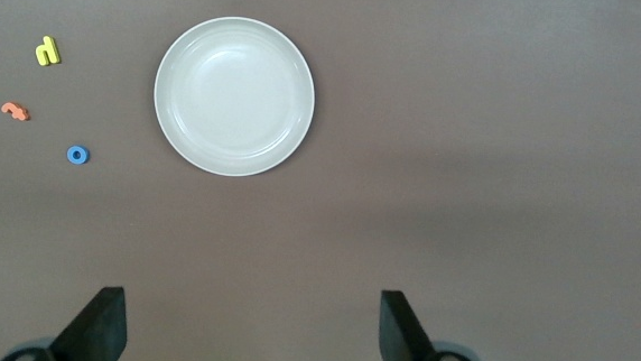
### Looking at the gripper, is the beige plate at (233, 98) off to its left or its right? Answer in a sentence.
Aligning the TCP with the beige plate at (233, 98) requires a shift to the left.

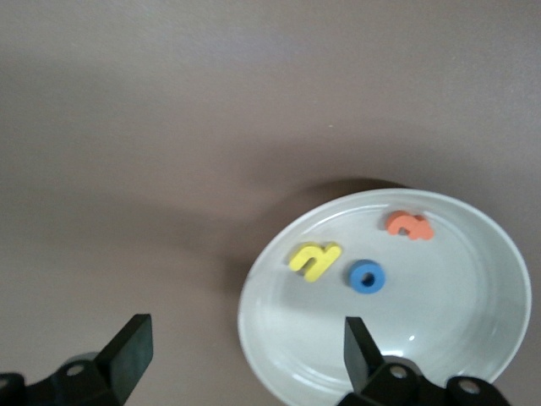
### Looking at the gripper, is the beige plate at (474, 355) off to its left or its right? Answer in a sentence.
Aligning the TCP with the beige plate at (474, 355) requires a shift to the right.

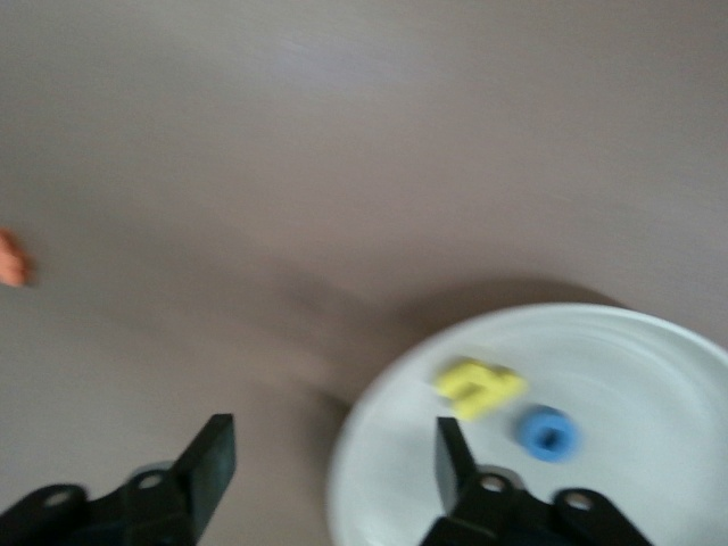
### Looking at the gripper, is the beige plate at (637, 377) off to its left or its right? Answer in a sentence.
Aligning the TCP with the beige plate at (637, 377) requires a shift to the right.

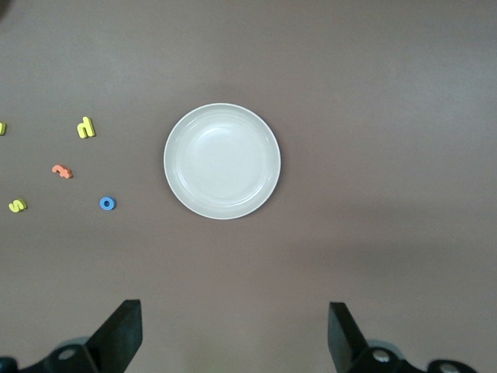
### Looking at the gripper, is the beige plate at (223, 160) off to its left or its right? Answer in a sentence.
Aligning the TCP with the beige plate at (223, 160) requires a shift to the left.

